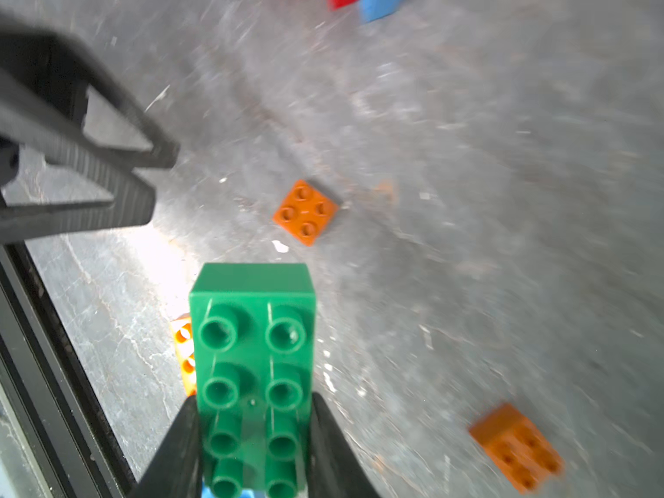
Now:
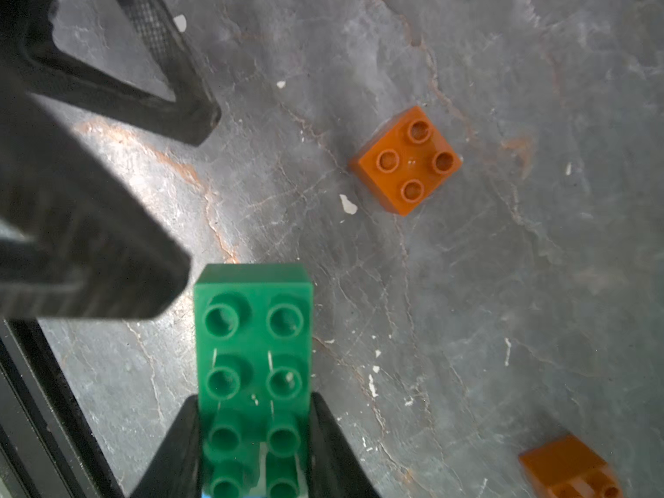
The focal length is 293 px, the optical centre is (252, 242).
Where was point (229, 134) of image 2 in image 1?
[195, 215]
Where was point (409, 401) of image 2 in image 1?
[361, 391]
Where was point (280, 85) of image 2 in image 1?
[223, 180]
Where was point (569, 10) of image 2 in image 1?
[389, 103]
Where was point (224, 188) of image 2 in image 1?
[197, 250]
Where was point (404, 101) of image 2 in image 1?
[300, 175]
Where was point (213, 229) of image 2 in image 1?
[194, 278]
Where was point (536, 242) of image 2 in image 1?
[420, 249]
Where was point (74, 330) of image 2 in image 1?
[107, 369]
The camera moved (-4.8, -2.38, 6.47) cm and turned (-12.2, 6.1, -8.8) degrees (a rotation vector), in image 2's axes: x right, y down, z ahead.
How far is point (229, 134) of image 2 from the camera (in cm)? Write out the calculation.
In image 1: (195, 215)
Lens distortion: small, but non-square pixels can throw off triangulation
Depth ≈ 14.6 cm
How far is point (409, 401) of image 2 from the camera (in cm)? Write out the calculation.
In image 1: (361, 391)
Lens distortion: small, but non-square pixels can throw off triangulation
Depth ≈ 16.8 cm
